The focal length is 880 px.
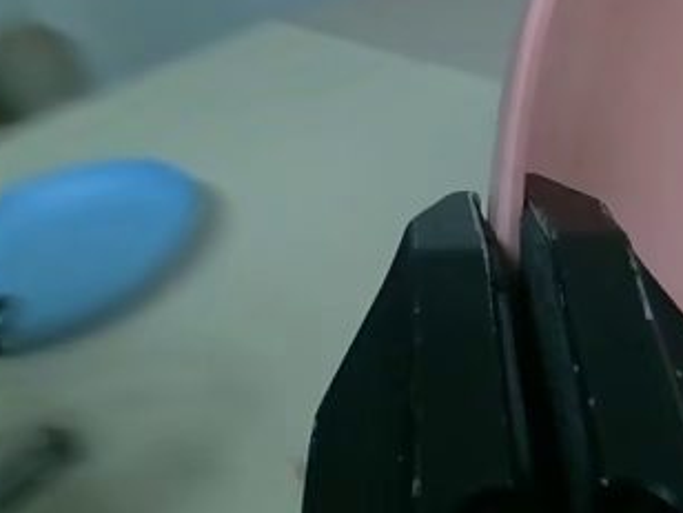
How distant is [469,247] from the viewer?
0.075 metres

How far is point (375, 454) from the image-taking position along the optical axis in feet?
0.208

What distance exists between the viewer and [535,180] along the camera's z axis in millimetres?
84

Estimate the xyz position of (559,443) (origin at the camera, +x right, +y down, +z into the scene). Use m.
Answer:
(0.016, 0.014, 0.066)

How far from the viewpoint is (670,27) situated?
0.351 feet

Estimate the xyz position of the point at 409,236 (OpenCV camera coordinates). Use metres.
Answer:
(0.006, -0.002, 0.080)

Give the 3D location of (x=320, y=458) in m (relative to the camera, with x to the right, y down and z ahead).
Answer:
(-0.001, 0.014, 0.064)

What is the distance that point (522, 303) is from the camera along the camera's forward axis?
78 mm

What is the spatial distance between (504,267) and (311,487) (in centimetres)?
2.9

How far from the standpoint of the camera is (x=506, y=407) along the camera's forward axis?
0.064 metres

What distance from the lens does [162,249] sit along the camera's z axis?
55.1cm

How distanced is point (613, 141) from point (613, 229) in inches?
1.32

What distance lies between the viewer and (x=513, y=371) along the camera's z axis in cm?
6.7

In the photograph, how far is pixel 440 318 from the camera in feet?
0.228
